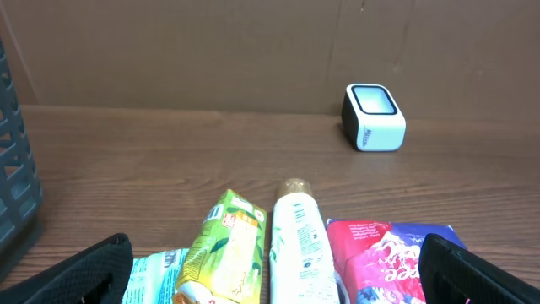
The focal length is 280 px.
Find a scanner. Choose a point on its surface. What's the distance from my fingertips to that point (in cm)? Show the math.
Where the fingertips would meet: at (268, 249), depth ≈ 9.5 cm
Scanner: at (373, 116), depth ≈ 48.0 cm
Ahead = object depth - fingertip depth = 48.0 - 9.5 = 38.5 cm
Right of the fingertips ≈ 18.0 cm
Down from the fingertips ≈ -9.6 cm
Straight-line distance = sqrt(ahead^2 + right^2 + down^2) = sqrt(38.5^2 + 18.0^2 + (-9.6)^2) = 43.6 cm
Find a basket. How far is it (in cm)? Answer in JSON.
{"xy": [17, 170], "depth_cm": 24.7}
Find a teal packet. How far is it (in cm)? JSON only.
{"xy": [153, 274], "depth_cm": 23.8}
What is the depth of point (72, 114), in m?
0.560
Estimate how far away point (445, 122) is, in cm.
63.8
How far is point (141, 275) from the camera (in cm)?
23.6
